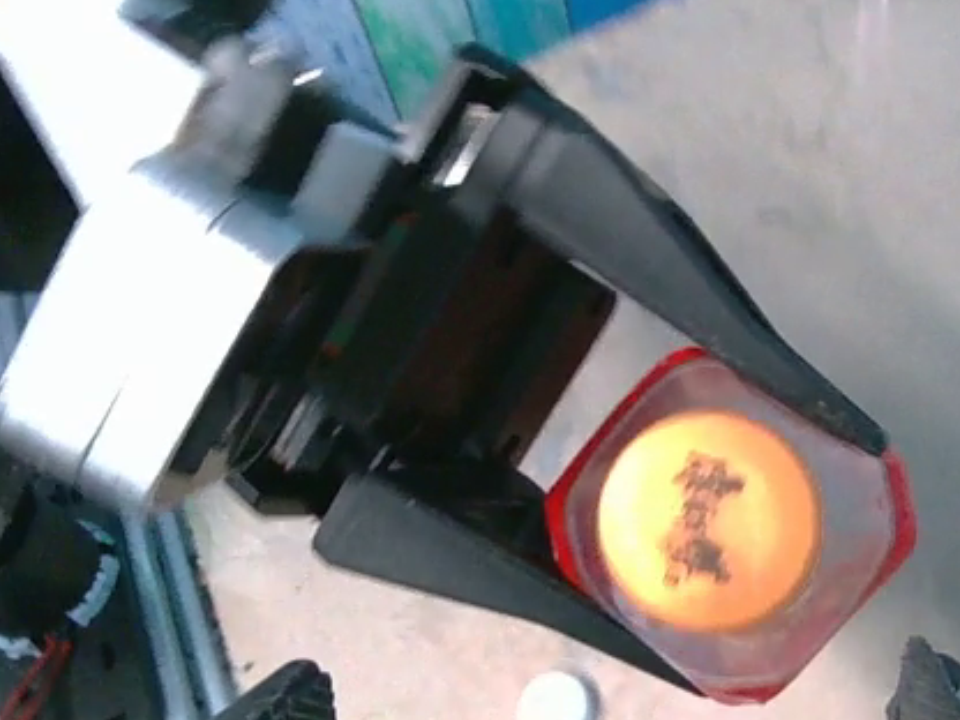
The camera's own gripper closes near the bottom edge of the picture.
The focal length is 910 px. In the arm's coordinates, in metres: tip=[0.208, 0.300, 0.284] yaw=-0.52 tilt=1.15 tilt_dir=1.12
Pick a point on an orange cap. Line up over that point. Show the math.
Orange cap: at (705, 506)
Going straight down, the gripper lands: below the picture
Offset right in the picture ≈ 0.011 m
Offset up in the picture ≈ 0.027 m
Picture right, in the arm's axes = (cos(yaw), sin(yaw)) = (cos(-0.52), sin(-0.52)) = (0.868, -0.497)
Picture up, in the arm's axes = (-sin(yaw), cos(yaw)) = (0.497, 0.868)
Move = offset right * picture right + offset up * picture up = 0.011 * (0.868, -0.497) + 0.027 * (0.497, 0.868) = (0.023, 0.018) m
Target = tip + move = (0.208, 0.300) + (0.023, 0.018) = (0.231, 0.318) m
Distance to move = sqrt(0.023^2 + 0.018^2) = 0.029 m
Lined up before the move (within 0.02 m)? 0.029 >= 0.02, so no
